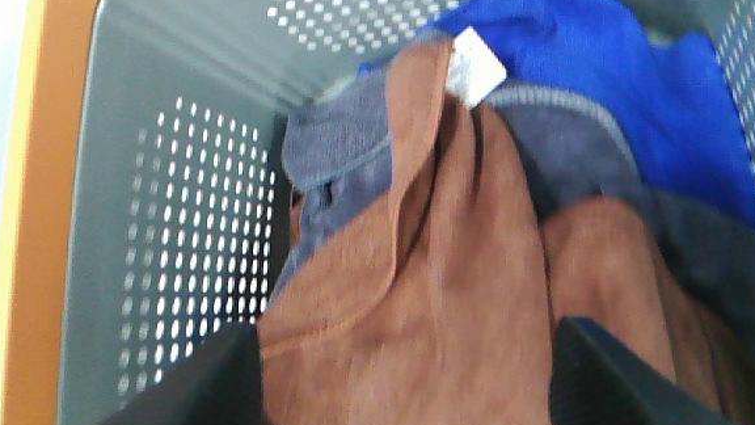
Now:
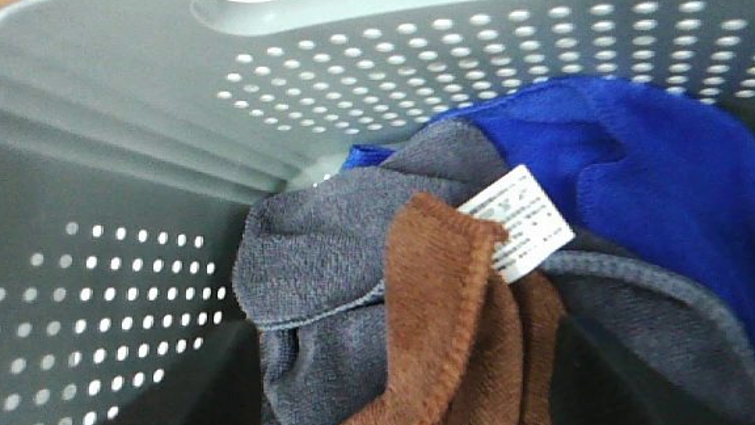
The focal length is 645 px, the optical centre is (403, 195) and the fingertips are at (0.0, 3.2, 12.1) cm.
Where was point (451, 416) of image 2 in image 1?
[429, 166]
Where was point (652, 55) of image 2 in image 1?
out of view
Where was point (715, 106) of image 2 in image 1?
out of view
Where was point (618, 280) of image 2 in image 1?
[538, 104]
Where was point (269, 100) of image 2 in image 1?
[302, 16]
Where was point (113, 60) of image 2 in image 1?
out of view
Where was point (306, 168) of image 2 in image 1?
[326, 89]
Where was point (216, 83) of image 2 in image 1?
out of view
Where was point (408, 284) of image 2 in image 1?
[401, 99]
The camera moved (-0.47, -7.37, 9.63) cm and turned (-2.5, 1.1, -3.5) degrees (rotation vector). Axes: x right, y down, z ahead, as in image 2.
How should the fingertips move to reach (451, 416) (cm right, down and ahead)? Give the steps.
Match in image 1: (429, 166)
Lens distortion: small
Without the rotation = (429, 166) rotated by (2.5, -1.1, 3.5) degrees = (419, 139)
Disparity in y = 139 - 416 = -277 px
Pixels from centre = 139 - 195 = -56 px
Depth = (focal length · move down - pixels from centre · move ahead) / disparity = (645 · (-7.37) - (-56) · 9.63) / (-277) = (-4753.65 - (-539.28)) / (-277) = -4214.37 / (-277) = 15.2 cm
Right of the camera = (x - centre x) · depth / focal length = (451 - 403) · 15.2 / 645 = 1.1 cm
Down from the camera = (y - centre y) · depth / focal length = (416 - 195) · 15.2 / 645 = 5.2 cm
Offset = (right, down, depth) - fingertips = (1.1, 5.2, 15.2) - (0.0, 3.2, 12.1) = (1.1, 2.0, 3.1) cm
Between the fingers? no
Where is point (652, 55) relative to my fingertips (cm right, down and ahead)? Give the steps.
Match in image 1: out of view, so can't triangulate
Estimated depth ≈ 18.4 cm
Right of the camera = (x - centre x) · depth / focal length = (652 - 403) · 18.4 / 645 = 7.1 cm
Down from the camera = (y - centre y) · depth / focal length = (55 - 195) · 18.4 / 645 = -4.0 cm
Offset = (right, down, depth) - fingertips = (7.1, -4.0, 18.4) - (0.0, 3.2, 12.1) = (7.1, -7.2, 6.3) cm
Between the fingers? no
